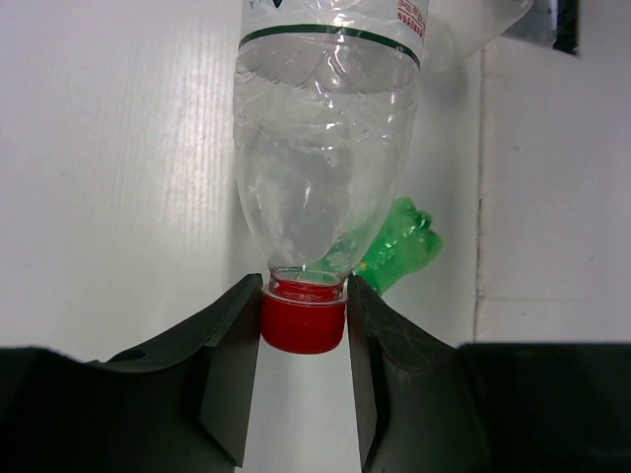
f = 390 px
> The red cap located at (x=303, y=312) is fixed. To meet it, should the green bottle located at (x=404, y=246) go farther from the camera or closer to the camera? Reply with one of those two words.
closer
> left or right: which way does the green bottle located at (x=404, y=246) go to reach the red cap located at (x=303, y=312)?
left
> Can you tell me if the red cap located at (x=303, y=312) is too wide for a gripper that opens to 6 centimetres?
no
